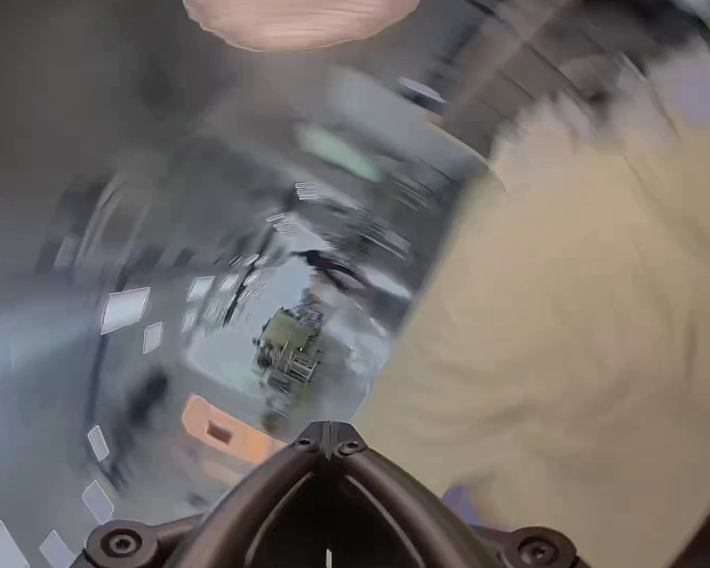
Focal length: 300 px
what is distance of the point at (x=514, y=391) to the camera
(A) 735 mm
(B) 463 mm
B
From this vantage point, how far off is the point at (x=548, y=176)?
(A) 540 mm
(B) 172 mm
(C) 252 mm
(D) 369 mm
A
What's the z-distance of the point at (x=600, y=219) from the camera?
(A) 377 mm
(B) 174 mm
A
